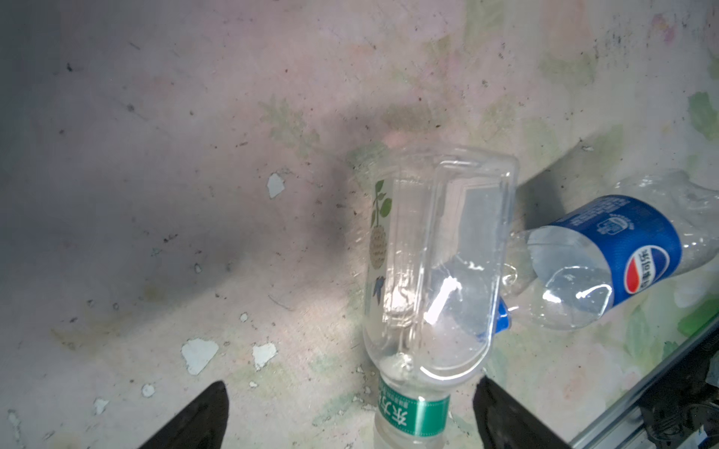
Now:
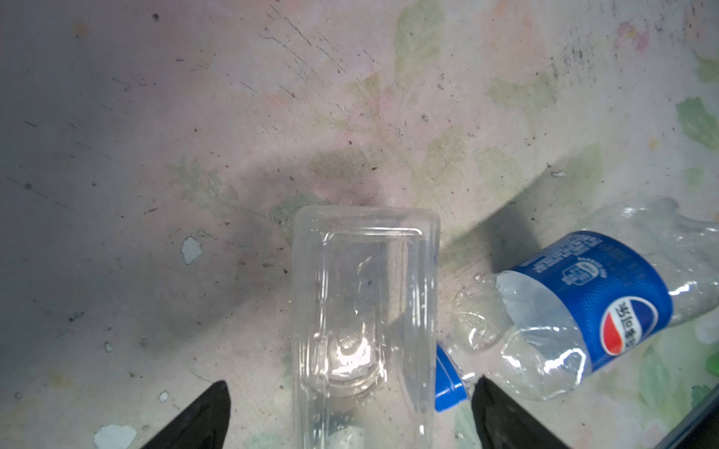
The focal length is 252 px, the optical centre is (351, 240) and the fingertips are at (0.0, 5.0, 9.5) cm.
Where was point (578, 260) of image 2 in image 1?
[610, 216]
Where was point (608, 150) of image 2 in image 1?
[629, 132]
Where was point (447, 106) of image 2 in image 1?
[504, 74]
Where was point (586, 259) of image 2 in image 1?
[617, 215]
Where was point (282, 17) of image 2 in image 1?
out of view
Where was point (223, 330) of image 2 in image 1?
[298, 262]
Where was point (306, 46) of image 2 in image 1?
[389, 1]
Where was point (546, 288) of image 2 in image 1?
[584, 236]
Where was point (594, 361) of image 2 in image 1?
[616, 296]
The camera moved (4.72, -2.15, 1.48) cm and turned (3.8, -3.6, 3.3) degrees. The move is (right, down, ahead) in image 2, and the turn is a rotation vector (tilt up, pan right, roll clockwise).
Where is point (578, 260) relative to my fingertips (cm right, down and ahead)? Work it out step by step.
Same point in image 1: (610, 216)
Lens distortion: small
Without the rotation = (610, 216) rotated by (-3.8, 3.6, -3.3) degrees = (641, 215)
Parallax in x = 641 - 578 = 63 px
Pixels from centre = 641 - 351 = 290 px
Depth = (focal length * move right - pixels from centre * move ahead) / parallax = (252 * 4.72 - 290 * 1.48) / 63 = (1189.44 - 429.2) / 63 = 760.24 / 63 = 12.1 cm
Right of the camera = (x - centre x) * depth / focal length = (578 - 351) * 12.1 / 252 = 10.9 cm
Down from the camera = (y - centre y) * depth / focal length = (260 - 240) * 12.1 / 252 = 1.0 cm
From the fingertips = (right, down, depth) - fingertips = (10.9, 1.0, 12.1) - (0.0, 5.0, 9.5) = (10.9, -4.0, 2.6) cm
Would the fingertips close on that exact spot? no
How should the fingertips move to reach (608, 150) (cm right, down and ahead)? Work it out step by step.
Same point in image 1: (629, 132)
Lens distortion: small
Without the rotation = (629, 132) rotated by (-3.8, 3.6, -3.3) degrees = (651, 127)
Parallax in x = 651 - 608 = 43 px
Pixels from centre = 651 - 351 = 300 px
Depth = (focal length * move right - pixels from centre * move ahead) / parallax = (252 * 4.72 - 300 * 1.48) / 43 = (1189.44 - 444) / 43 = 745.44 / 43 = 17.3 cm
Right of the camera ≈ 17.7 cm
Down from the camera ≈ -5.8 cm
From the fingertips = (right, down, depth) - fingertips = (17.7, -5.8, 17.3) - (0.0, 5.0, 9.5) = (17.7, -10.8, 7.8) cm
Would the fingertips close on that exact spot? no
